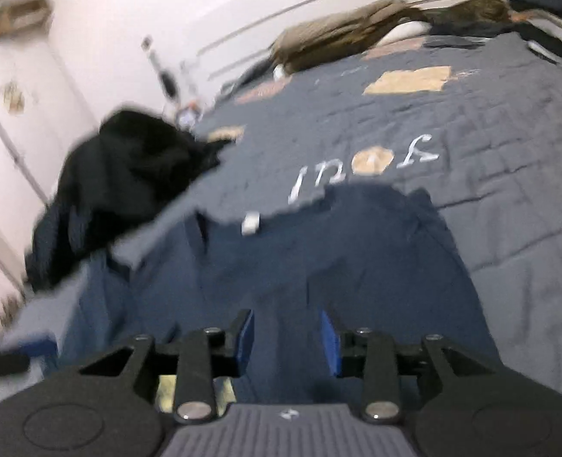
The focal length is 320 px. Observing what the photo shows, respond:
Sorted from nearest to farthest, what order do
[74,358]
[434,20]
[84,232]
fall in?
[74,358], [84,232], [434,20]

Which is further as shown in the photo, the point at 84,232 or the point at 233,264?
the point at 84,232

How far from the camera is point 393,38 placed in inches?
42.69

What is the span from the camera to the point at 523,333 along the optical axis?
6.16 inches

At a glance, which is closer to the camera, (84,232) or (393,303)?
(393,303)

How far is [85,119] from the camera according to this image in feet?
6.851

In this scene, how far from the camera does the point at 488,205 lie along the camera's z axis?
0.256 m

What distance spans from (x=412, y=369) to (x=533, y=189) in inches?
10.60

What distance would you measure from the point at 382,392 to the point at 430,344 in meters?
0.028

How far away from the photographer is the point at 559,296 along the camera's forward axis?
15.6 centimetres

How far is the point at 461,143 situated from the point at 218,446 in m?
0.410

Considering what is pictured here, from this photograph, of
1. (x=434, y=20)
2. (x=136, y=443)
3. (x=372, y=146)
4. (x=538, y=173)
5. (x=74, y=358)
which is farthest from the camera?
(x=434, y=20)

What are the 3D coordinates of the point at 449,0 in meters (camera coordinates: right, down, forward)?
(0.800, -1.113, 1.094)

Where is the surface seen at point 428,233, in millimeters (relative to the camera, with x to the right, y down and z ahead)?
(116, 4, 235)

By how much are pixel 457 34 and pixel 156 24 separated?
1699 millimetres

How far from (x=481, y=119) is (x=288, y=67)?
107.7 centimetres

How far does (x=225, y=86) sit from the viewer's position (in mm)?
1679

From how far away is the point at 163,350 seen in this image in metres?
0.087

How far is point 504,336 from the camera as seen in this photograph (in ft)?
0.532

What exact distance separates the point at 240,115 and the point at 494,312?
39.42 inches

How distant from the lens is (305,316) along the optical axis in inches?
9.50

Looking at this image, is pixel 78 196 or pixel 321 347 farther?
pixel 78 196

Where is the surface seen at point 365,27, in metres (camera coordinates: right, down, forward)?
(0.342, -0.834, 1.107)
